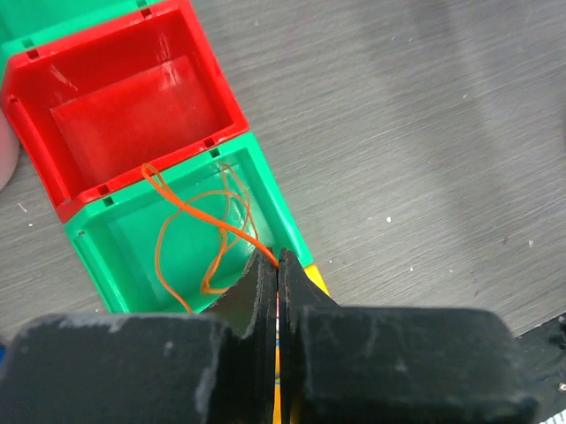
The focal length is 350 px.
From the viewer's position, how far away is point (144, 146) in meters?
0.339

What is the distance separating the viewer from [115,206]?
26.3cm

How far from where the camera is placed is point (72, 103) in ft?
1.075

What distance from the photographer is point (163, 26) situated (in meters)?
0.285

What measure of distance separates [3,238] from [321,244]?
306mm

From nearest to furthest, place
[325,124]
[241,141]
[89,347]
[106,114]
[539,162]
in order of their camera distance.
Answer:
1. [89,347]
2. [241,141]
3. [106,114]
4. [325,124]
5. [539,162]

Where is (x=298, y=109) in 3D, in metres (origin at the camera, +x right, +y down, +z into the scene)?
(0.015, -0.111, 0.369)

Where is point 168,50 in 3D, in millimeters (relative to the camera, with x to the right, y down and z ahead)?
(-108, -153, 323)

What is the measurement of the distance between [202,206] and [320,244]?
0.129 metres

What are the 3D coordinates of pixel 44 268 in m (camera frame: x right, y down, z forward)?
(-0.227, 0.052, 0.326)

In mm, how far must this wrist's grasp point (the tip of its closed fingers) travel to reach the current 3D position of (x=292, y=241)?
138

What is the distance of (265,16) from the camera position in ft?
1.192

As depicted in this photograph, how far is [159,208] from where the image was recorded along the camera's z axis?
1.119 feet

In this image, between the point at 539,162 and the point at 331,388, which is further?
the point at 539,162

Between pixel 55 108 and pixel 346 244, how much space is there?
31.7 cm

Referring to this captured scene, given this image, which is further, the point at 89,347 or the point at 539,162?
the point at 539,162

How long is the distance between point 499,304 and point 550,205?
0.138 m

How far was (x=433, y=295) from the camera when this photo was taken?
393mm

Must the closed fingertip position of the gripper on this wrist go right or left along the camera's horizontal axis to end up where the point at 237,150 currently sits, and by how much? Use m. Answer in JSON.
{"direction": "left", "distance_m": 0.034}

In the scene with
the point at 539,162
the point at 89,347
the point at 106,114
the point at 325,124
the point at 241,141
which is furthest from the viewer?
the point at 539,162

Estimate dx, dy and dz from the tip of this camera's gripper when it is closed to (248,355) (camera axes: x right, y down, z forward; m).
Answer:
(-0.002, 0.001, -0.101)

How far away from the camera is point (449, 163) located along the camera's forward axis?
15.65 inches

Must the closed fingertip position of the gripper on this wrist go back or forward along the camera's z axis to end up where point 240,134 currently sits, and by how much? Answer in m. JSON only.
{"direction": "forward", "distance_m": 0.130}

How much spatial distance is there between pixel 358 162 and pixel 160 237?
0.221m

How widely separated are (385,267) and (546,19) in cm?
36.5

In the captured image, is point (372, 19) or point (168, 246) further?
point (372, 19)

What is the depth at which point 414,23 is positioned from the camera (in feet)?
1.285
